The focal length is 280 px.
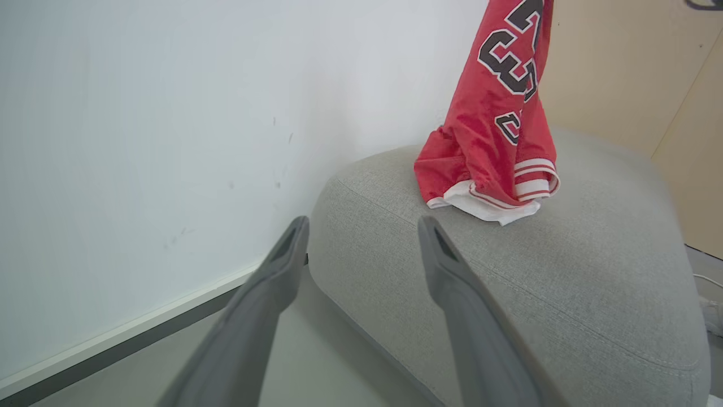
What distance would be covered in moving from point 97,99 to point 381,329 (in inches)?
19.16

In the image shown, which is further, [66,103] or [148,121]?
[148,121]

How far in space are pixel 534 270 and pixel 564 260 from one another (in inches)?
1.57

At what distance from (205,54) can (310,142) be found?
0.776ft

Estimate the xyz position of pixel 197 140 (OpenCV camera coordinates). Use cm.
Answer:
(-25.6, -11.5, 40.9)

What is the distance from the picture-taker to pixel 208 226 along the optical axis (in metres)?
0.480

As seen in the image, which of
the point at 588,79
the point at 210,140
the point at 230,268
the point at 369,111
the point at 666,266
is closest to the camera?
the point at 666,266

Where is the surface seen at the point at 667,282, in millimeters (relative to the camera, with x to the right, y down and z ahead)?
(351, 78, 295)

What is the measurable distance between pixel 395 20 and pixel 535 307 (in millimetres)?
618

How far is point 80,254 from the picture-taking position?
35.5 cm

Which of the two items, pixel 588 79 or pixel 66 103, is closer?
pixel 66 103

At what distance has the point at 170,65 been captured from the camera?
1.134 ft

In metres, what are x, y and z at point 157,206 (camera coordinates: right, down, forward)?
(-0.316, -0.014, 0.405)

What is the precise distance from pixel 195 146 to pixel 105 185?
126mm

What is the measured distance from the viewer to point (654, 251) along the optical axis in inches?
13.28

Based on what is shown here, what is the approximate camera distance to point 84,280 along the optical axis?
0.371m

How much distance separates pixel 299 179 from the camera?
0.585m

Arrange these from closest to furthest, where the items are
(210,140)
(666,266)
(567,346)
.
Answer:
(567,346), (666,266), (210,140)

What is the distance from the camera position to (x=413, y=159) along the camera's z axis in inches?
19.82

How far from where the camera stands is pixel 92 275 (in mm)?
375

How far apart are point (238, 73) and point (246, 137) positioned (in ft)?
0.325

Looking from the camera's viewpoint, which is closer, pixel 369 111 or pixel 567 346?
pixel 567 346

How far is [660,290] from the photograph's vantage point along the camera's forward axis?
0.283 metres
